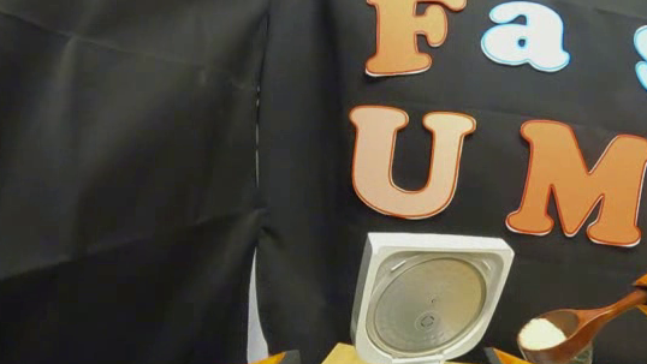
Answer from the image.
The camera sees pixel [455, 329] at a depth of 49.3 cm.
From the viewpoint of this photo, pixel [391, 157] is 90.7 cm away.
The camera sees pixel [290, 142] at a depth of 103.9 cm.
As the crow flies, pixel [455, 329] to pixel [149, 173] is 63.7 cm.
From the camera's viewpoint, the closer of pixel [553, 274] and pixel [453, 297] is pixel [453, 297].
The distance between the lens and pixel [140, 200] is 69.5 cm.
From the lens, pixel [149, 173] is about 71.6 cm away.
